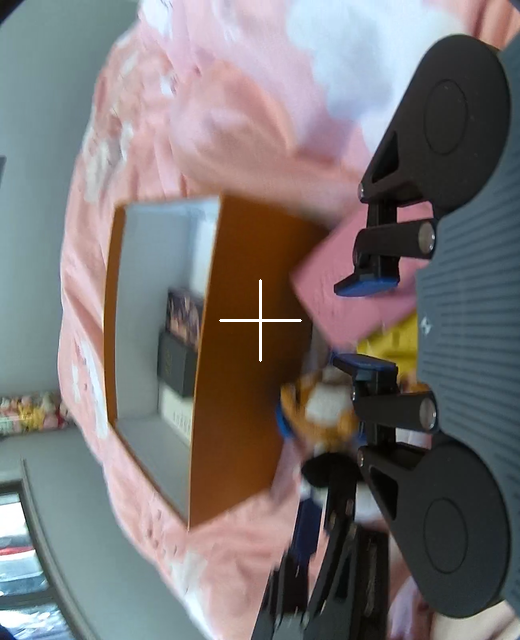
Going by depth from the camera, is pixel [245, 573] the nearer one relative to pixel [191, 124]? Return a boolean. False
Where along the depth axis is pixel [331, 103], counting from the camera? 150 millimeters.
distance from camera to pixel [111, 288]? 325 millimeters.
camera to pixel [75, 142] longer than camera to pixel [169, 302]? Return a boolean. True
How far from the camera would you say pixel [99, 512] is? 1217 millimeters.
